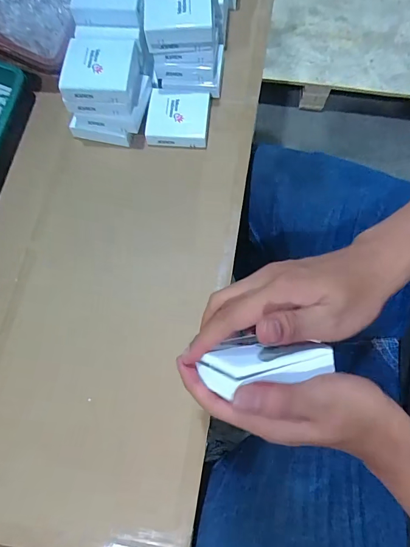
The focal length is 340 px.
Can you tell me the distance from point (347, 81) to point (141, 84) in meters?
1.18

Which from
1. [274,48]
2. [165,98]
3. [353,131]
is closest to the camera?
[165,98]

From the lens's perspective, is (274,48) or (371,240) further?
(274,48)

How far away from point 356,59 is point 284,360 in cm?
156.0

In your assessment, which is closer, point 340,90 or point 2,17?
point 2,17

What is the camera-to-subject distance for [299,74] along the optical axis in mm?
1332

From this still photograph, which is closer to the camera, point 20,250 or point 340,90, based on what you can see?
point 20,250

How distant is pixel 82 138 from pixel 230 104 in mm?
223

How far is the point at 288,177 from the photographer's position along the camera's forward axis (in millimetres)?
496

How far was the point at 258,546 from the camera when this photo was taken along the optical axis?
33.0 cm

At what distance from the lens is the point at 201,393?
10.14 inches

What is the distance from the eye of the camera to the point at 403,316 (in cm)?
33.6

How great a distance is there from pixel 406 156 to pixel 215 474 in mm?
1583

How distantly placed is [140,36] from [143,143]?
12.7 centimetres

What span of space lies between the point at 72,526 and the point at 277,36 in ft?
5.28

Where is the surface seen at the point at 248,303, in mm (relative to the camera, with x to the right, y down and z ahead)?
(32, 22, 248)

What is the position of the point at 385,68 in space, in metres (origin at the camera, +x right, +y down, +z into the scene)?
(0.719, -0.811, 1.374)

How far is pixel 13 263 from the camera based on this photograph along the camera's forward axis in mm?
451

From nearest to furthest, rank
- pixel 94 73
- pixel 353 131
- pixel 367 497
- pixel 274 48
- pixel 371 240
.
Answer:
pixel 371 240 < pixel 367 497 < pixel 94 73 < pixel 274 48 < pixel 353 131

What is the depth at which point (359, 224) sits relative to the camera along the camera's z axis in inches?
16.27

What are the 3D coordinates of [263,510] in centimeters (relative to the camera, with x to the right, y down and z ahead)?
(6.1, 24.9, 34.4)

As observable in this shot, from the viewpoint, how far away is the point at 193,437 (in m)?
0.38

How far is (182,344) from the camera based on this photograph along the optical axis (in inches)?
16.61
